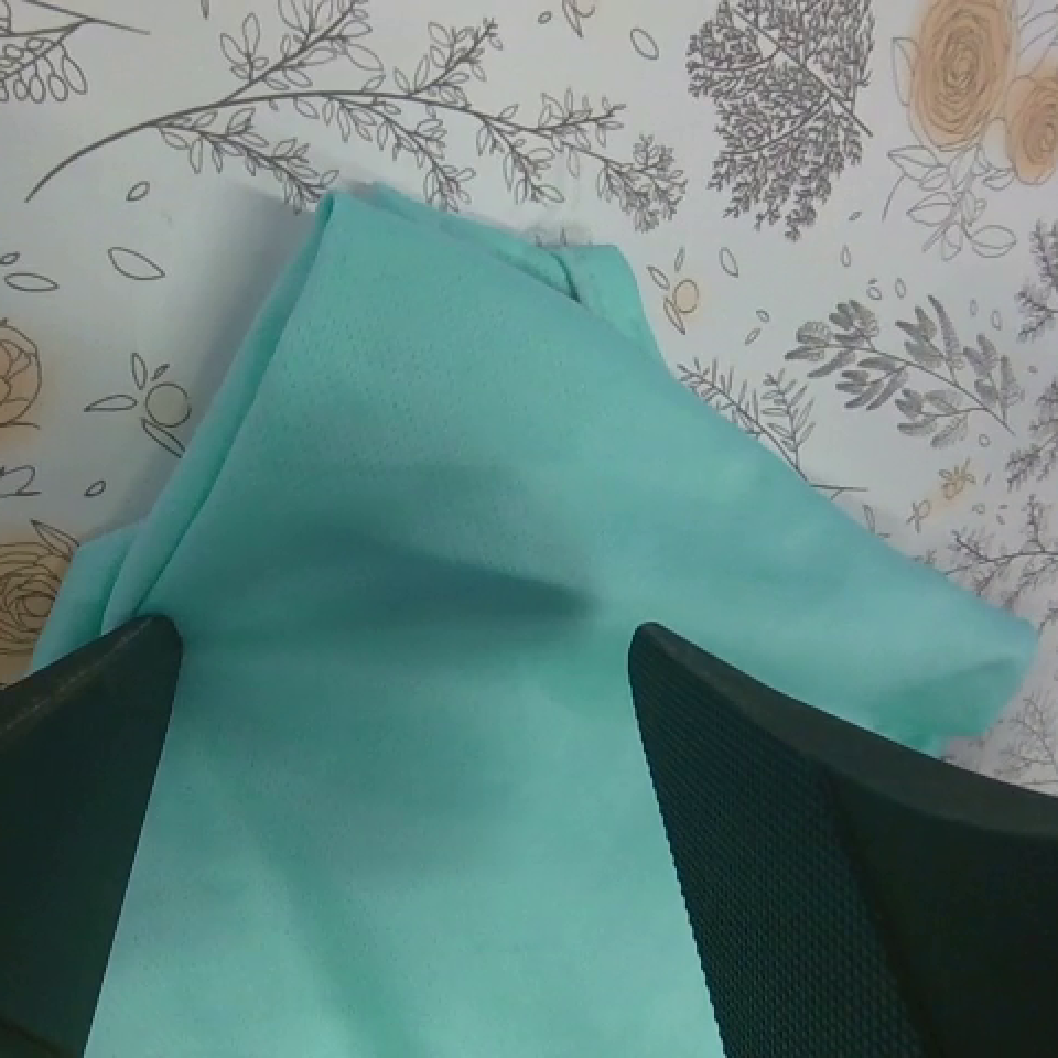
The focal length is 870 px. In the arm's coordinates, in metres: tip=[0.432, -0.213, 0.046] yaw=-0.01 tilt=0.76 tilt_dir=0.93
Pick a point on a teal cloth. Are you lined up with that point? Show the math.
Teal cloth: at (448, 479)
Going straight down, the gripper lands at: (370, 623)
Error right in the image ≈ 0.013 m
Error up in the image ≈ 0.026 m
Image right, in the arm's axes = (cos(yaw), sin(yaw)) = (cos(-0.01), sin(-0.01)) = (1.000, -0.010)
Image up, in the arm's axes = (-sin(yaw), cos(yaw)) = (0.010, 1.000)
Move = error right × image right + error up × image up = 0.013 × (1.000, -0.010) + 0.026 × (0.010, 1.000) = (0.013, 0.026) m
New position = tip + move = (0.432, -0.213) + (0.013, 0.026) = (0.445, -0.187) m
Length of the move = √(0.013² + 0.026²) = 0.029 m
Lined up (within 0.02 m)? 0.029 ≥ 0.02, so no
